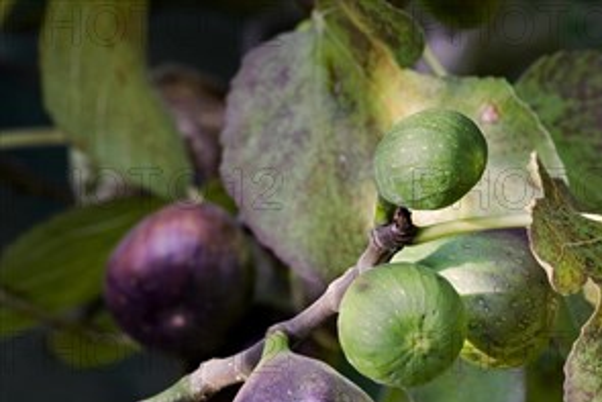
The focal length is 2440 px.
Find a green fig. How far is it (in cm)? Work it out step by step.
Location: (494, 294)
Edges: (456, 237), (537, 354)
Apparent size = √((537 − 456)² + (354 − 237)²) = 142 px
Real size ≈ 3.6 cm
Distance from the camera = focal length × real size / apparent size = 2440 × 3.6 / 142 = 61.9 cm
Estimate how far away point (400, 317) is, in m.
0.571
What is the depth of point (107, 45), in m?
0.792
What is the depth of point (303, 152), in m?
0.703
